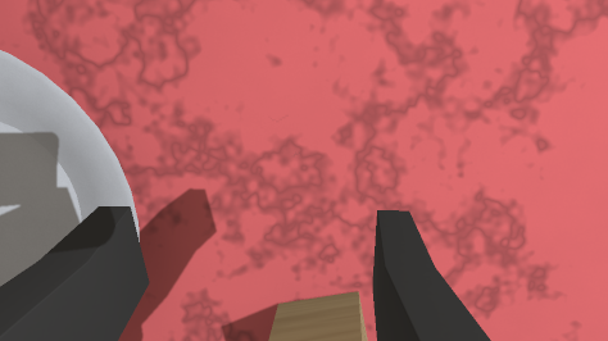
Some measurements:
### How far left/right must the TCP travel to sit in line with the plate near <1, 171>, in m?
Should be 0.127 meters left.

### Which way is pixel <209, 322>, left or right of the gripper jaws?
Left for pixel <209, 322>.

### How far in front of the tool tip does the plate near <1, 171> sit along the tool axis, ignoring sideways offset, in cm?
Close to 8.7 centimeters.

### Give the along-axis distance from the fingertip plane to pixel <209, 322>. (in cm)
About 7.0 centimeters.

